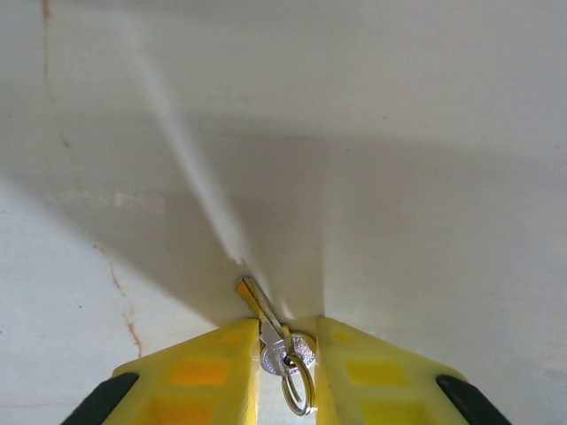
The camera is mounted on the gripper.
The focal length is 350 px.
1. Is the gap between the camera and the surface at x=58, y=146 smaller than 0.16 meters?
Yes.
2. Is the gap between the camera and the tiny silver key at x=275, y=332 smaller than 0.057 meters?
No.
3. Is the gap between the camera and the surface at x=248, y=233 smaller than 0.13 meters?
Yes.
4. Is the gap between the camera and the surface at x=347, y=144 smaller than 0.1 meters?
Yes.
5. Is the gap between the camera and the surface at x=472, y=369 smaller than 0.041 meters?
No.
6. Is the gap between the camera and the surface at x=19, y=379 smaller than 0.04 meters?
No.
